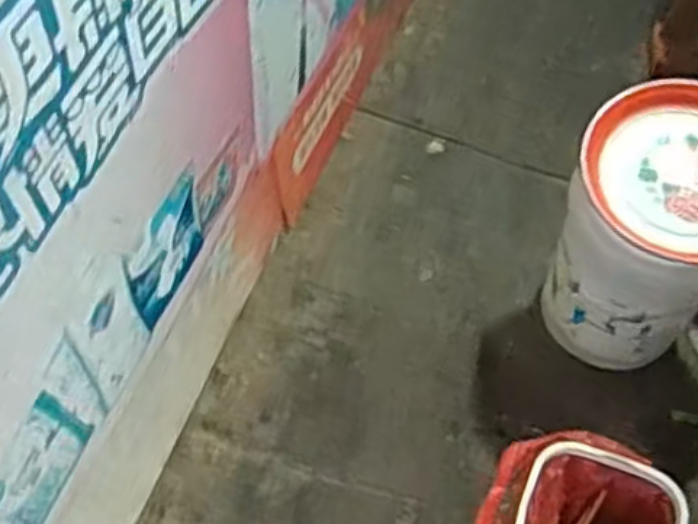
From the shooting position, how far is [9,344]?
0.937 metres

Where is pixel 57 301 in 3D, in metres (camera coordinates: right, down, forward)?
(-0.322, 0.044, 1.002)

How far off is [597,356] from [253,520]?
0.681m

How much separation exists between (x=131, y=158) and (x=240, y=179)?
40.4 centimetres

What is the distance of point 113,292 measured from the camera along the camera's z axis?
3.714ft

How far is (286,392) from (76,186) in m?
0.751

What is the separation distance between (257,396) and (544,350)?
21.36 inches

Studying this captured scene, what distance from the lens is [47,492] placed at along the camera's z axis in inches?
44.39

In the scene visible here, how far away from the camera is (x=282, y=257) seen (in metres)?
1.743

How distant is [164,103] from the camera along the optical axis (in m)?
1.087

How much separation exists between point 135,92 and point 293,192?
758 mm

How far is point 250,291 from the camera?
1.692 meters

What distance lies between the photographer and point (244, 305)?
1.692 m

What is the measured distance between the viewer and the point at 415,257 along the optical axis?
180.3cm

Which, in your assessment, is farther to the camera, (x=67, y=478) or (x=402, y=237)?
(x=402, y=237)

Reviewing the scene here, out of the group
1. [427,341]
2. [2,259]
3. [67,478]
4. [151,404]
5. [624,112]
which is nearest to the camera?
[2,259]

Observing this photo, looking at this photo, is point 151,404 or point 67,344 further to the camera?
point 151,404

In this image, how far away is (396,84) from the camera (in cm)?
202.5

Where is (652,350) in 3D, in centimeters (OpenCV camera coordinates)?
(55.4, 16.2, 163.2)

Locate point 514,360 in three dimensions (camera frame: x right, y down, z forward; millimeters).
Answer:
(315, 188, 1703)

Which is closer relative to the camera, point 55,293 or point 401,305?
point 55,293

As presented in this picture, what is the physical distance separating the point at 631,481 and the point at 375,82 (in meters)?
1.064

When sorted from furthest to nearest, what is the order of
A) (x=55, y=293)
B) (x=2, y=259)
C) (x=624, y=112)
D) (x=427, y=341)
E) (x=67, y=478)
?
(x=427, y=341) → (x=624, y=112) → (x=67, y=478) → (x=55, y=293) → (x=2, y=259)
